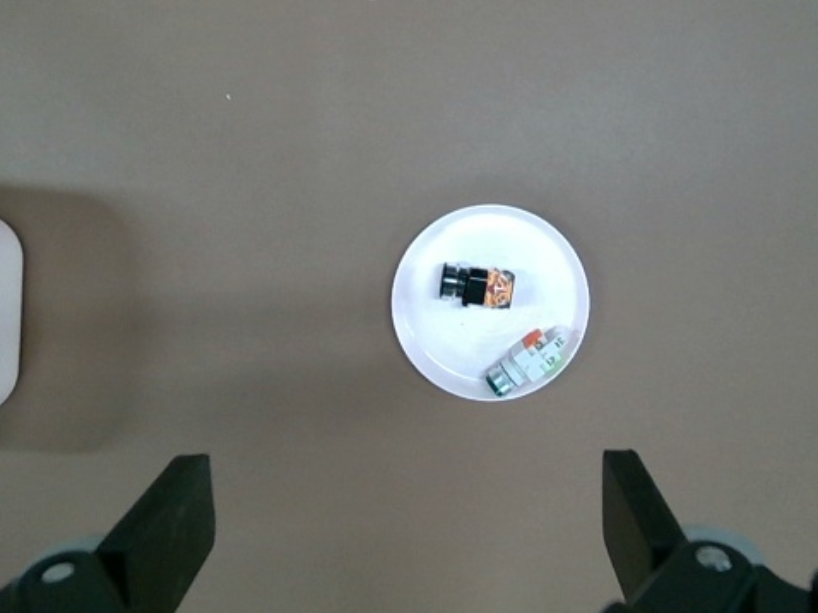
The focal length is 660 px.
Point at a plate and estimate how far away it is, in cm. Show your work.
Location: (452, 341)
Opposite edges: (392, 303), (589, 303)
Apparent size = 589 − 392 = 197 px
Physical size ≈ 18.5 cm
Depth = focal length × physical size / apparent size = 660 × 18.5 / 197 = 62.0 cm
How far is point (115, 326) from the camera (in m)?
0.644
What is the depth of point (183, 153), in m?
0.636
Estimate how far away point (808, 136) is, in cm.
62.5
